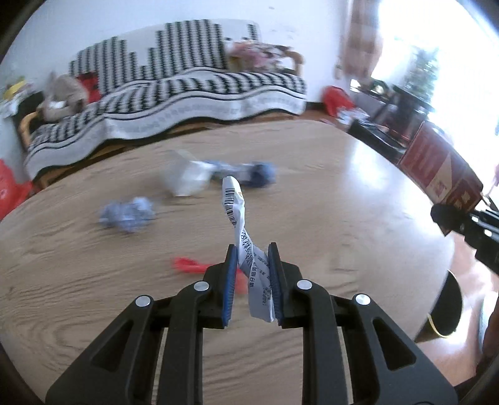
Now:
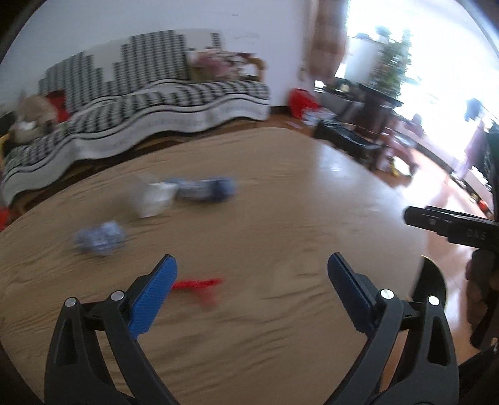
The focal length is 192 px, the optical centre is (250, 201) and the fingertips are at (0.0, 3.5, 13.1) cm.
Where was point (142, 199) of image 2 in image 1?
[179, 177]
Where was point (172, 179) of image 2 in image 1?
[210, 161]
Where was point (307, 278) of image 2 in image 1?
[343, 273]
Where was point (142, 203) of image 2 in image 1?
[179, 181]
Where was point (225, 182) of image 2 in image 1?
[266, 167]
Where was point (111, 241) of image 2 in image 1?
[139, 217]
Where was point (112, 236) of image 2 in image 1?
[142, 212]
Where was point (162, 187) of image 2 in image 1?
[201, 165]
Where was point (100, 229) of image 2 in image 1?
[130, 204]
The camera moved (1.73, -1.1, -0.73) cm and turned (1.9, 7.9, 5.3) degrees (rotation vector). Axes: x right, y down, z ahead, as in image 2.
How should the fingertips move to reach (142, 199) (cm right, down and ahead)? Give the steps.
Same point in image 1: (179, 177)
Lens distortion: too large to triangulate
Depth ≈ 22.2 cm
Right of the camera ≈ -14.1 cm
Down from the camera ≈ -0.2 cm
From the fingertips = (right, down, depth) − fingertips = (-14.1, -0.2, 22.2) − (0.0, 3.5, 13.1) = (-14.1, -3.7, 9.1) cm
Between the fingers? no
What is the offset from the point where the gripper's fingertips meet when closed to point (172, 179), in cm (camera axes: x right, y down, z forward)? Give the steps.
Same point in image 1: (210, 161)
Lens distortion: small
Without the rotation = (210, 161) rotated by (-1.9, -7.9, -5.3) degrees = (178, 171)
Disparity in y = 171 − 179 = -8 px, too small to triangulate
Depth ≈ 29.4 cm
Right of the camera ≈ -12.7 cm
Down from the camera ≈ -3.6 cm
From the fingertips = (right, down, depth) − fingertips = (-12.7, -3.6, 29.4) − (0.0, 3.5, 13.1) = (-12.7, -7.1, 16.3) cm
Between the fingers? no
